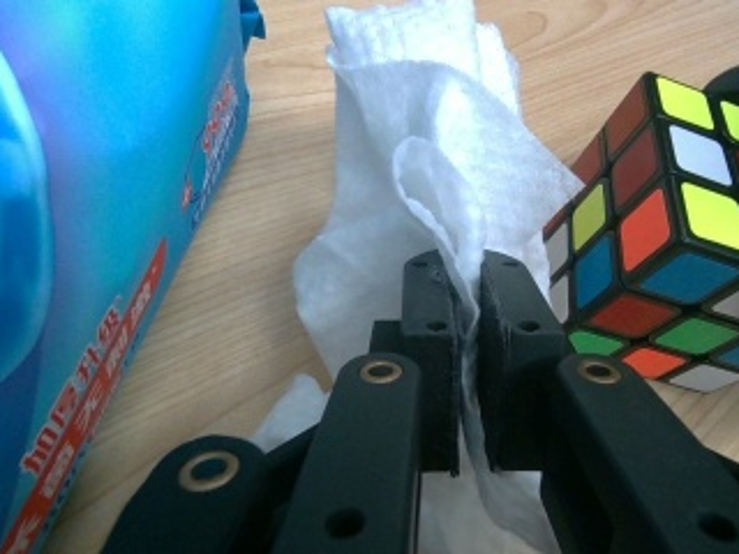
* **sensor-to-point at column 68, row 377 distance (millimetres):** 73
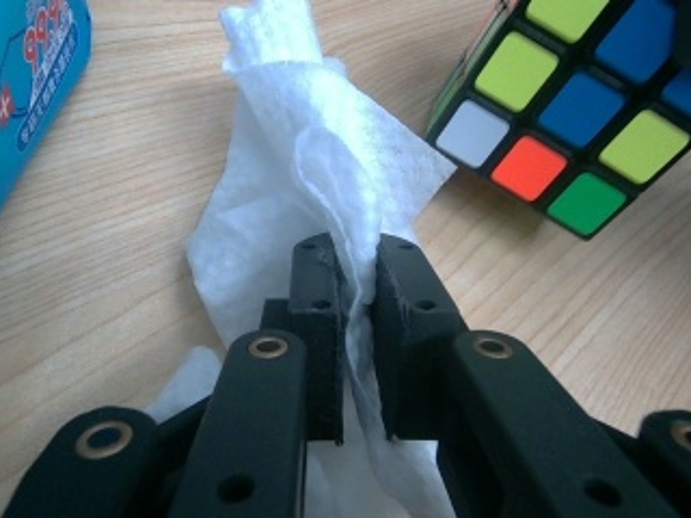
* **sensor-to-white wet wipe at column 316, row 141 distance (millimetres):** 87
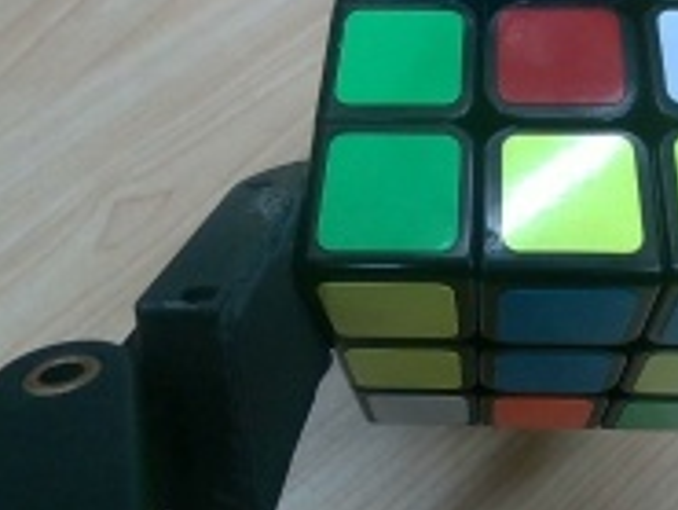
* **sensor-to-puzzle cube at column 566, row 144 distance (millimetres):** 85
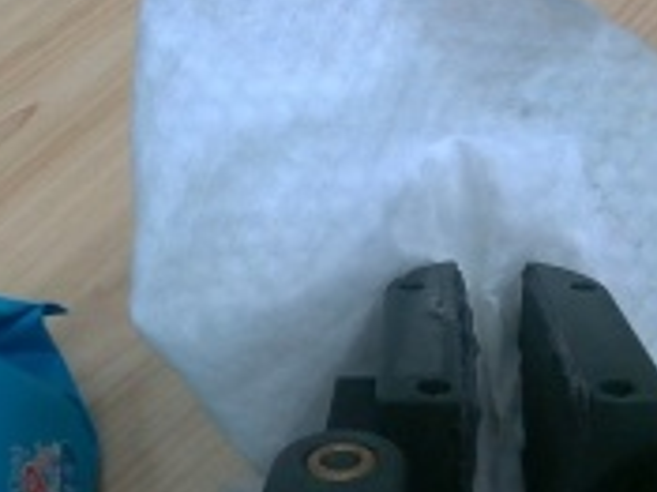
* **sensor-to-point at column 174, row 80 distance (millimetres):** 107
